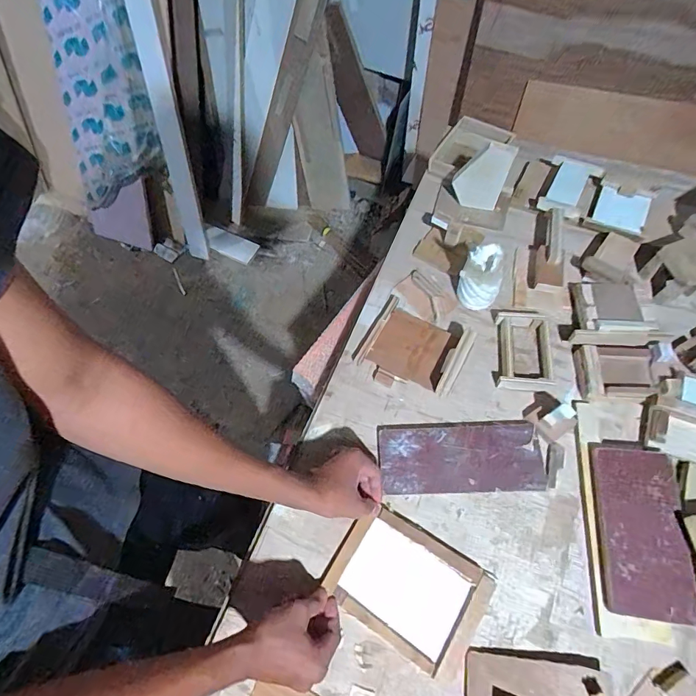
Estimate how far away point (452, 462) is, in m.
0.58
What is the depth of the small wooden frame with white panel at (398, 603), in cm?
53.9
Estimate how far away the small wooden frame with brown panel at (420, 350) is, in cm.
65.3
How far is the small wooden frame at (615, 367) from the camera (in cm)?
60.6
